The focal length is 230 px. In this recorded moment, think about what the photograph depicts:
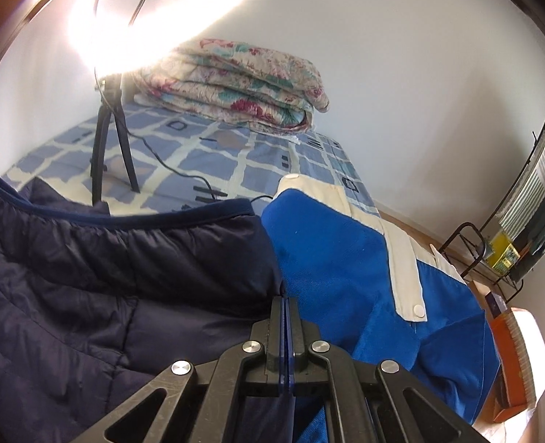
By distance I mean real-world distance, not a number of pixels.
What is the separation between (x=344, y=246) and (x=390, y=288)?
62mm

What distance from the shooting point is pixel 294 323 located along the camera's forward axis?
8.8cm

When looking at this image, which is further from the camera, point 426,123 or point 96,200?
point 426,123

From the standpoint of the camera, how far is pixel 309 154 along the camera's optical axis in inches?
32.31

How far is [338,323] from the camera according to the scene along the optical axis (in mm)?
138

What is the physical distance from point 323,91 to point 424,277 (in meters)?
0.694

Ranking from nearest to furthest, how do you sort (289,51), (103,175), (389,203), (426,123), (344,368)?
(344,368) → (103,175) → (289,51) → (426,123) → (389,203)

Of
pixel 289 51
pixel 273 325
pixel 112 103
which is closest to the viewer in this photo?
pixel 273 325

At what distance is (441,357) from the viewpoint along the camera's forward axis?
5.43 inches

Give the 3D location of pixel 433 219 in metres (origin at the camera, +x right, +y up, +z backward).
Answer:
(1.320, 0.046, -1.508)

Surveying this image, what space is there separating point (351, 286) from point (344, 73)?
1269mm

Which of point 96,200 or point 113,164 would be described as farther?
point 113,164

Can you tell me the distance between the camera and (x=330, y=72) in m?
1.019

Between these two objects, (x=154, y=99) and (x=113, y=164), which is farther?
(x=154, y=99)

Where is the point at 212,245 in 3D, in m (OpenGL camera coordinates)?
(-0.039, -0.015, -0.142)

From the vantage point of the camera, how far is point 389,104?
3.545ft

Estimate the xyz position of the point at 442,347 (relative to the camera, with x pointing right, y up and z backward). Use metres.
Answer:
(0.166, -0.117, -0.145)

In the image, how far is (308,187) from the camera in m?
0.239

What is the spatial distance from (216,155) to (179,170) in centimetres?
13.4

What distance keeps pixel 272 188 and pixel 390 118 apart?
1.102 metres

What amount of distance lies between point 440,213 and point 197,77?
1.874 m

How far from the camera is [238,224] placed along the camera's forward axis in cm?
14.5

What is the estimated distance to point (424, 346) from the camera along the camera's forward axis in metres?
0.148
